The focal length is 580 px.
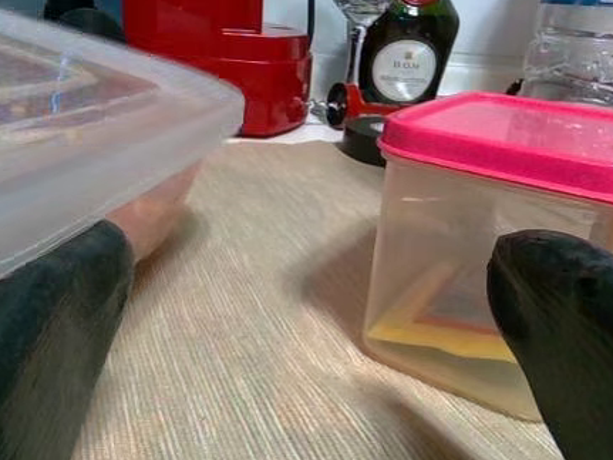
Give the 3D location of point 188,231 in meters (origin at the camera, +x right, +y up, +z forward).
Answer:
(-0.049, 0.000, 0.237)

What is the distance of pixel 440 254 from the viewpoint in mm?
148

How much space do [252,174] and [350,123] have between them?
0.105 meters

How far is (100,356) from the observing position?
0.086 metres

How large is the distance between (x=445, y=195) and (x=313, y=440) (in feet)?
0.214

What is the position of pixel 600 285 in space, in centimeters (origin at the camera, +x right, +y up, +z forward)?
(3.7, -0.7, 7.6)

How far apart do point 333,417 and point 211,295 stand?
66 mm

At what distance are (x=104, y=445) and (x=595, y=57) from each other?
19.4 cm

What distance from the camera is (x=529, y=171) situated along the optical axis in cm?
13.1

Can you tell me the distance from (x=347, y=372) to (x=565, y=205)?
0.069 meters

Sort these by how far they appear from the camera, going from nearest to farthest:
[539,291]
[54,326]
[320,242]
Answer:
[54,326] < [539,291] < [320,242]

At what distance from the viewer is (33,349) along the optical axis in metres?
0.061

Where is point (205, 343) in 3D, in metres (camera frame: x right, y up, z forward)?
(-0.029, -0.032, 0.163)

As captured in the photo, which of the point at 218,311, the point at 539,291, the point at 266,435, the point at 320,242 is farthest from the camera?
the point at 320,242

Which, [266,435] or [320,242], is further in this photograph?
[320,242]

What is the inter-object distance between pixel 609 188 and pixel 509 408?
5.7 centimetres

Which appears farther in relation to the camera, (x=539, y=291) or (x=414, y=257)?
(x=414, y=257)

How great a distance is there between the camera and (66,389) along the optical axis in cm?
7.1

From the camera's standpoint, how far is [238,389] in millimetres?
146

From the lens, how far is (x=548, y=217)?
132 millimetres

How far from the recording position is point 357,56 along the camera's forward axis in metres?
0.496

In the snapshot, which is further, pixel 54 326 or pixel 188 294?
pixel 188 294

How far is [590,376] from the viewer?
7.7 cm
